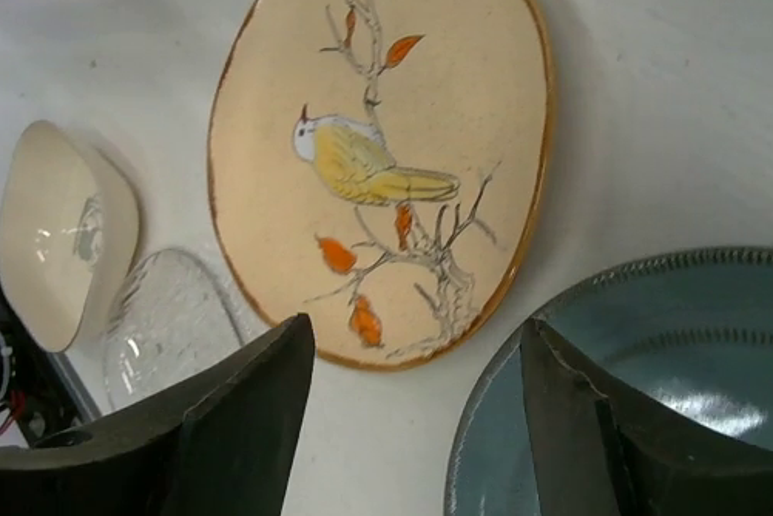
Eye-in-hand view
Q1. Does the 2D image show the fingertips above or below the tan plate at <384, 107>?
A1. below

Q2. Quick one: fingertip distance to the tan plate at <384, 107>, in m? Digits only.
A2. 0.160

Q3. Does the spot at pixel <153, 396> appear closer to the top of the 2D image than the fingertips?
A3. no

